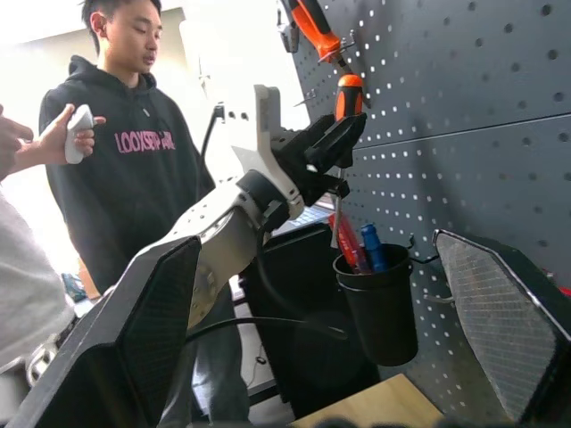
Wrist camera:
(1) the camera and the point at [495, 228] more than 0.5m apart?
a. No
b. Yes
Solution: a
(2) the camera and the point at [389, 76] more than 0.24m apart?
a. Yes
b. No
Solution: a
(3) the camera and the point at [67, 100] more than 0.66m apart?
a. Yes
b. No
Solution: a
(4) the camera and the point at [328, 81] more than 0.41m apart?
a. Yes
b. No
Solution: a
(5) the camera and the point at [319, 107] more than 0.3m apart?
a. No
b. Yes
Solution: b
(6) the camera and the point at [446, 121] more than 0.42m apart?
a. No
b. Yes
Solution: a
